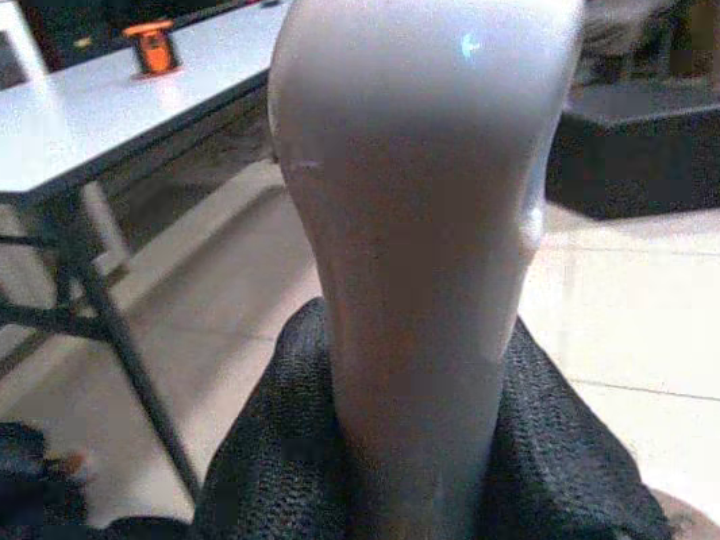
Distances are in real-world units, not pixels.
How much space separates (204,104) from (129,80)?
12.15 inches

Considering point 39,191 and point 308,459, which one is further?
point 39,191

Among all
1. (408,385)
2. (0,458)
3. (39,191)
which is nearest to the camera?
(408,385)

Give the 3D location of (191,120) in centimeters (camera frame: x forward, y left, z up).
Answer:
(72.2, 22.1, 19.5)

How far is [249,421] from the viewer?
6.5cm

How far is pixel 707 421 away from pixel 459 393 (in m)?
1.08

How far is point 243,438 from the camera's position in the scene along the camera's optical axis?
6.3 centimetres

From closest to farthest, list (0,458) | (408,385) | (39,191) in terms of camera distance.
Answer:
(408,385), (39,191), (0,458)

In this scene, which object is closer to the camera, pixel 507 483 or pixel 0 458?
pixel 507 483

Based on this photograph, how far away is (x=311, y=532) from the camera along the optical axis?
5.5cm

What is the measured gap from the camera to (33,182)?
53.8 cm

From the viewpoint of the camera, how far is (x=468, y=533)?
0.07 metres

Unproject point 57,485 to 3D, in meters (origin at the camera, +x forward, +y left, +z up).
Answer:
(0.910, 0.513, -0.365)

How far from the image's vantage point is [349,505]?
64 mm

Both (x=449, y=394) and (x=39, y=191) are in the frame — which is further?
(x=39, y=191)

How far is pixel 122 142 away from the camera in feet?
2.04

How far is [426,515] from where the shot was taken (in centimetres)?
6.2

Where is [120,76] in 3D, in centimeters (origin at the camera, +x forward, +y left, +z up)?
(99.3, 43.1, 34.9)

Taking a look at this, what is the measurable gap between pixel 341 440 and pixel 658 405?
107.2 centimetres

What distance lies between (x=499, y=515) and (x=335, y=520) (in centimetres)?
1.8

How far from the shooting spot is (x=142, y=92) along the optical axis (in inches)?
33.46

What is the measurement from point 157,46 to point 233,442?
1.02 meters
